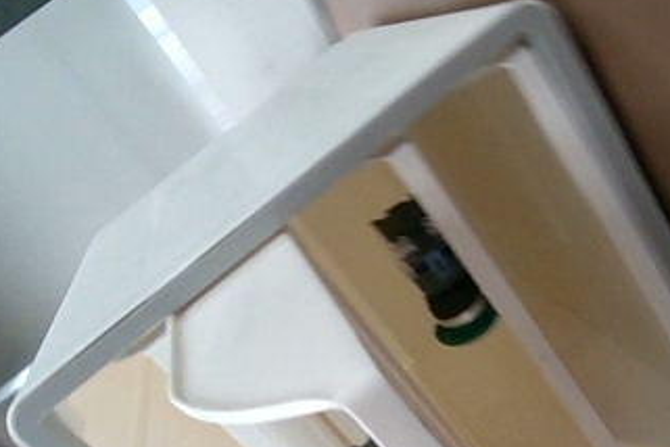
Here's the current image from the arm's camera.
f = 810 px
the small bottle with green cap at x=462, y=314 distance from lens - 0.424 meters
